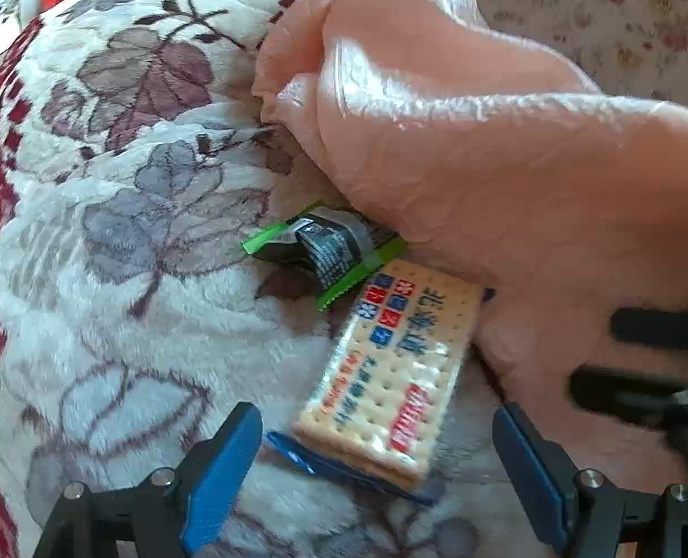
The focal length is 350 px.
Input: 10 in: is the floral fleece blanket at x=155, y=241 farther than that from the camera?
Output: No.
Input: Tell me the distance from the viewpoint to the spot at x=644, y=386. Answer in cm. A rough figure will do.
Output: Around 8 cm.
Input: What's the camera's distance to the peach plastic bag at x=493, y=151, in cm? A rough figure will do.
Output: Around 13 cm.
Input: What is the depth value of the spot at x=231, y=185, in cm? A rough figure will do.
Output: Around 22 cm.
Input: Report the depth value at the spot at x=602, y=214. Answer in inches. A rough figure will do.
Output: Around 5 in.
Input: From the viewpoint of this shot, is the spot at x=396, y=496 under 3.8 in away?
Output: No.
